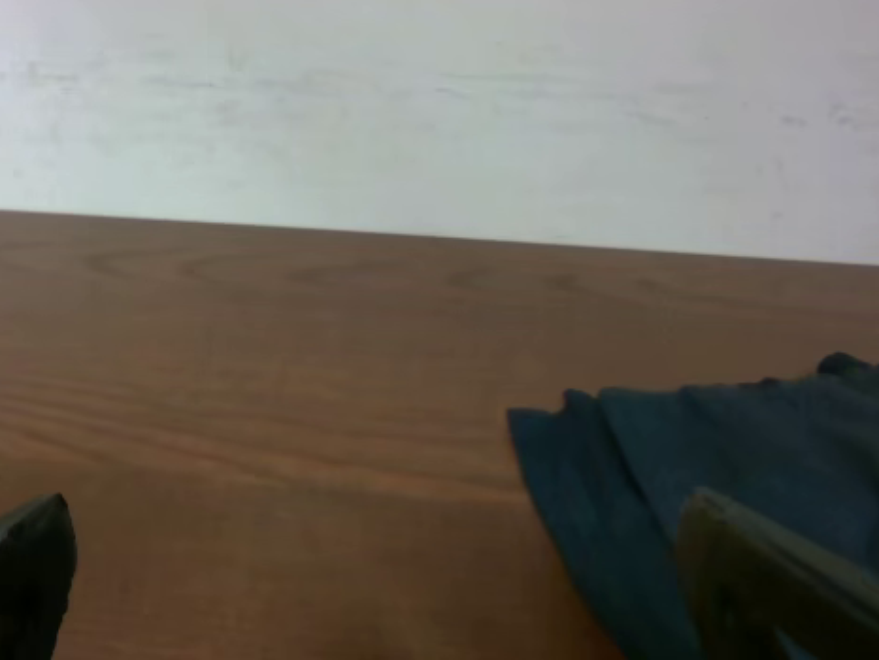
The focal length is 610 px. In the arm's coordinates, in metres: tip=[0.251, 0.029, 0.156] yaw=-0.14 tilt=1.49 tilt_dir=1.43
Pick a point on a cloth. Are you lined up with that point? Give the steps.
Cloth: at (842, 449)
Spot straight below the gripper: below the image
Error right in the image ~ 0.254 m
Error up in the image ~ 0.190 m
Image right, in the arm's axes = (cos(yaw), sin(yaw)) = (cos(-0.14), sin(-0.14)) = (0.990, -0.140)
Image up, in the arm's axes = (-sin(yaw), cos(yaw)) = (0.140, 0.990)
Move = error right * image right + error up * image up = 0.254 * (0.990, -0.140) + 0.190 * (0.140, 0.990) = (0.278, 0.153) m
Target = tip + move = (0.251, 0.029) + (0.278, 0.153) = (0.529, 0.182) m
Distance to move = sqrt(0.278**2 + 0.153**2) = 0.317 m
Lined up (within 0.02 m)? 0.317 >= 0.02, so no
